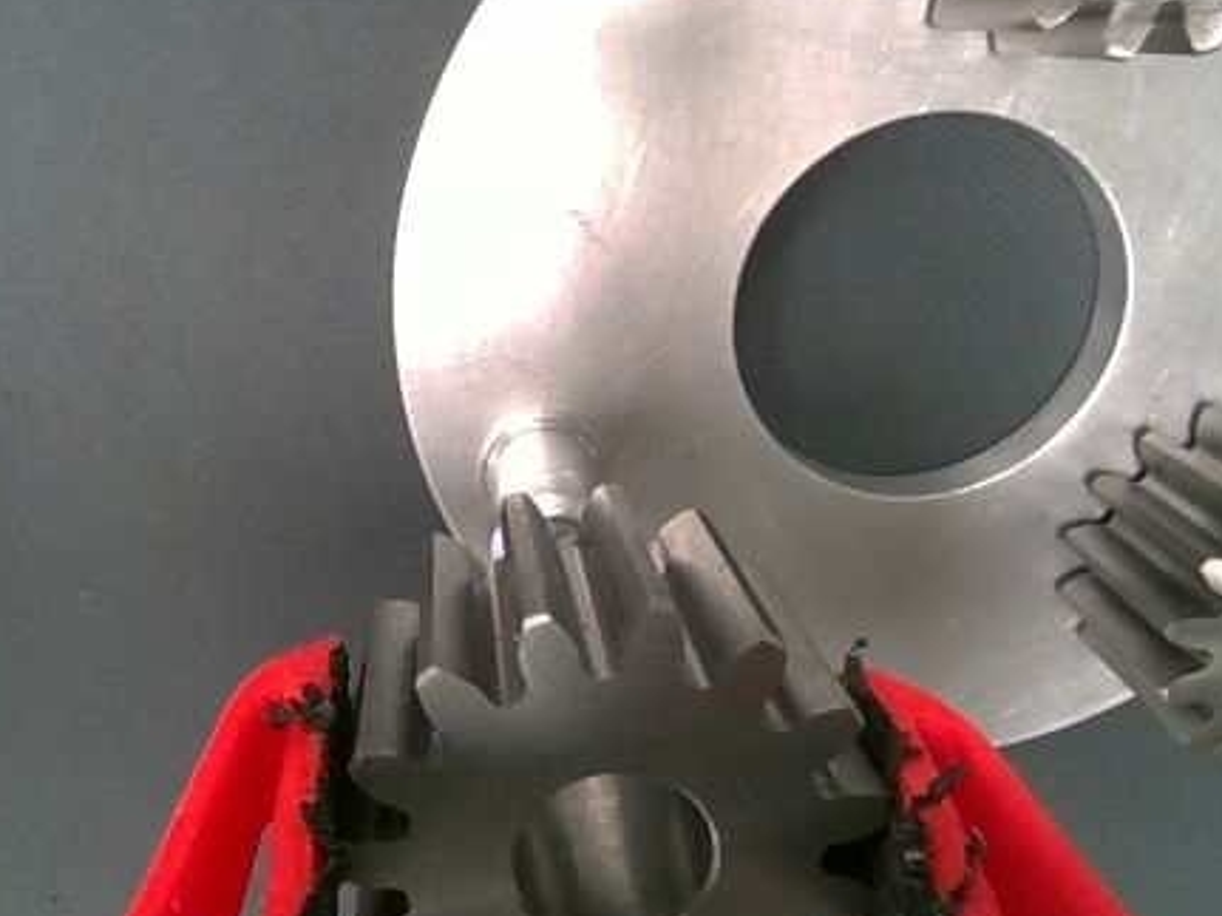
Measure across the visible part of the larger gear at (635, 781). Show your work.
True span ~ 3.8 cm
Edge pixels: (355, 781), (877, 781)
Span in pixels = 877 - 355 = 522 px
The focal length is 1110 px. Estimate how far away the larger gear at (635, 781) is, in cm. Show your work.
Distance = focal length * true span / span in pixels = 1110 * 3.8 / 522 = 8.1 cm
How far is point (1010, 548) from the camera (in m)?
0.161
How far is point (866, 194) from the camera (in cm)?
15.1
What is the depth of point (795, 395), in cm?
15.9
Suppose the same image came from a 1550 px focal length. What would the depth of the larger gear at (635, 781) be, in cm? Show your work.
Distance = focal length * true span / span in pixels = 1550 * 3.8 / 522 = 11.3 cm
